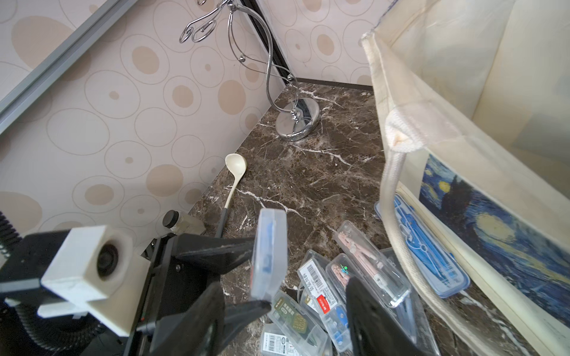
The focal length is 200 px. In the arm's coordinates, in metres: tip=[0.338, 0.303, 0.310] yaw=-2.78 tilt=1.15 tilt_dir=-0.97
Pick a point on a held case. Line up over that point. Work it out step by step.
Held case: at (268, 252)
Where the gripper would land: (371, 319)
Offset right in the image ≈ -0.013 m
Offset up in the image ≈ 0.020 m
Image right, in the arm's axes = (cos(yaw), sin(yaw)) = (cos(-2.78), sin(-2.78)) = (-0.935, -0.354)
Image up, in the arm's axes = (-sin(yaw), cos(yaw)) = (0.354, -0.935)
Move = offset right × image right + offset up × image up = -0.013 × (-0.935, -0.354) + 0.020 × (0.354, -0.935) = (0.019, -0.014) m
Target = tip + move = (0.338, 0.303) + (0.019, -0.014) = (0.357, 0.289) m
Length of the move = √(0.019² + (-0.014)²) = 0.024 m
Lined up before moving (within 0.02 m)? 0.024 ≥ 0.02, so no
